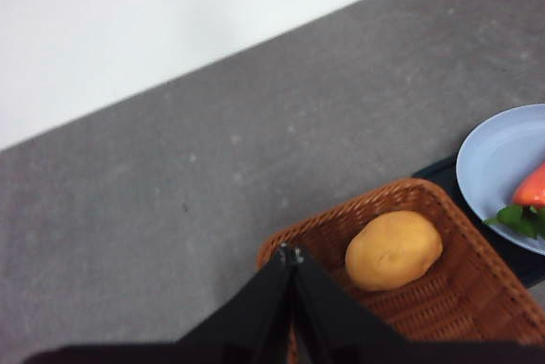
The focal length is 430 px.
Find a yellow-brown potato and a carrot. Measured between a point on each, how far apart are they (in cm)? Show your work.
Yellow-brown potato: pixel (394, 250), depth ≈ 38.3 cm
Carrot: pixel (542, 188), depth ≈ 41.8 cm
Offset in the image plane ≈ 16.0 cm
Depth offset = 41.8 − 38.3 = 3.5 cm
Distance = √(offset in the image plane² + depth offset²) = √(16.0² + 3.5²) = 16.4 cm
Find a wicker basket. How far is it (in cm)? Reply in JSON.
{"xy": [468, 297], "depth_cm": 39.2}
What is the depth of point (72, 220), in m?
0.587
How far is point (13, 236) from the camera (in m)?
0.591
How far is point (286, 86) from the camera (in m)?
0.667
